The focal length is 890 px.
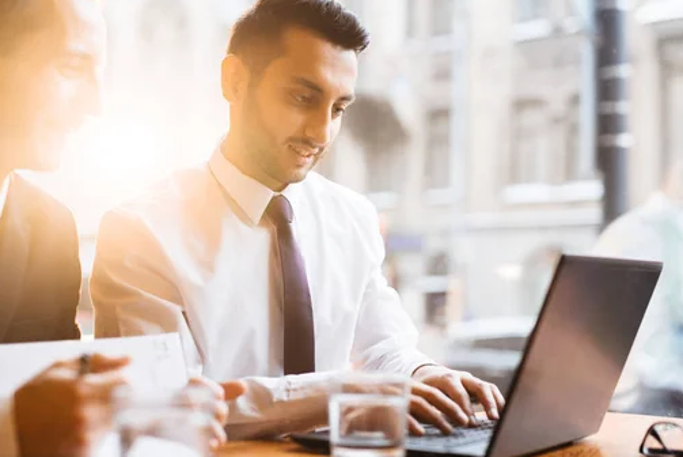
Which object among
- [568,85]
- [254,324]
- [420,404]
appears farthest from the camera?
[568,85]

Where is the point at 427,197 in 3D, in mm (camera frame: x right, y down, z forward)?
(850, -304, 8898)

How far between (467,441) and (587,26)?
284cm

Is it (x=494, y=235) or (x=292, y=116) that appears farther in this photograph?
(x=494, y=235)

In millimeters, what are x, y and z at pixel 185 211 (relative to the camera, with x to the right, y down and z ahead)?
(-273, -30, 1556)

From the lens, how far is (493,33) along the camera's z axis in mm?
8569

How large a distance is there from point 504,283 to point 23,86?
7526mm

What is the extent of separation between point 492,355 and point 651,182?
6.94 feet

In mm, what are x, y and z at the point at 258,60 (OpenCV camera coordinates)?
(-155, -313, 1661)

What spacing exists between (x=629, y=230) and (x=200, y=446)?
374cm

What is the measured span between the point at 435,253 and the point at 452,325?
0.77 meters

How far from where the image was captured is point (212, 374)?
1.51 metres

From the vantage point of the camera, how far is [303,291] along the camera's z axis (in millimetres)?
1510

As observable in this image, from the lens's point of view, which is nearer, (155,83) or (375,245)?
(375,245)

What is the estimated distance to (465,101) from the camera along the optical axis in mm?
8787

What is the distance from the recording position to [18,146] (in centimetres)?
128

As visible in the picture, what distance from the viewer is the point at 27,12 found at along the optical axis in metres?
1.30

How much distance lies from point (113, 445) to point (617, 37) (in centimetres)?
327

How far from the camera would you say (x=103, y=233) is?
149 centimetres

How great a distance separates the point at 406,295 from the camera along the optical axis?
339 inches

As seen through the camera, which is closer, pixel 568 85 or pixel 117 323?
pixel 117 323

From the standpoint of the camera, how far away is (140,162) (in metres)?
4.65

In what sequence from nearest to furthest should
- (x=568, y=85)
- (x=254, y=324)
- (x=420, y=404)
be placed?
(x=420, y=404) < (x=254, y=324) < (x=568, y=85)
